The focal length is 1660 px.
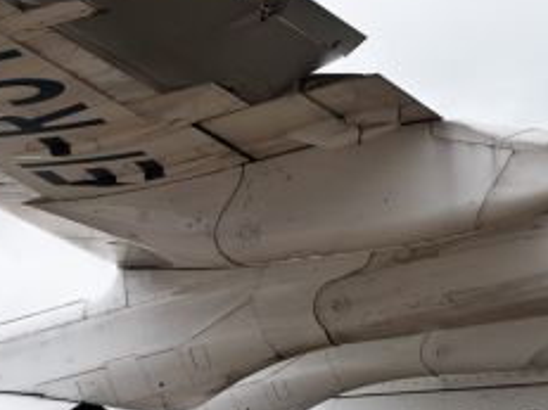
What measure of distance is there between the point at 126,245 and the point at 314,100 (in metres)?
2.01

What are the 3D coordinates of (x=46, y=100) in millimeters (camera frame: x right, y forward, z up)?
(-1171, 8513, 537)

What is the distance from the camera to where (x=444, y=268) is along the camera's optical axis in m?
9.53

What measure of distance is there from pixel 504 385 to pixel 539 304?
5.00ft

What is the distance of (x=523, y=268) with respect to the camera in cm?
947

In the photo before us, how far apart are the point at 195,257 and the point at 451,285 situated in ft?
4.83

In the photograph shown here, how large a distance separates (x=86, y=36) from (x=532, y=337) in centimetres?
408

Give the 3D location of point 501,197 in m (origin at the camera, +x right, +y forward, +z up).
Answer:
(1.15, 8.50, 0.04)

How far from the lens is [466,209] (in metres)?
8.56

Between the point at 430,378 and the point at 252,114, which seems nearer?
the point at 252,114

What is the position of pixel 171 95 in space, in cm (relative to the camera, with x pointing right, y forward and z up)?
(-52, 838, 55)

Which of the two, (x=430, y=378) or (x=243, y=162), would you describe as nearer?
(x=243, y=162)

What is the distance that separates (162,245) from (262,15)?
2322 mm

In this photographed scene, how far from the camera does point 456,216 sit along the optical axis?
859cm

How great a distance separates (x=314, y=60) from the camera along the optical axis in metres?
8.16

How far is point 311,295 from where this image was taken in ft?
31.5

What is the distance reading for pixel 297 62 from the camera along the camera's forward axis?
8.17m

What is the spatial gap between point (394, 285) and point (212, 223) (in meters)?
1.14

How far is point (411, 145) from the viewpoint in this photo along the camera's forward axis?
8.74m

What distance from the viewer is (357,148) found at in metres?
8.85
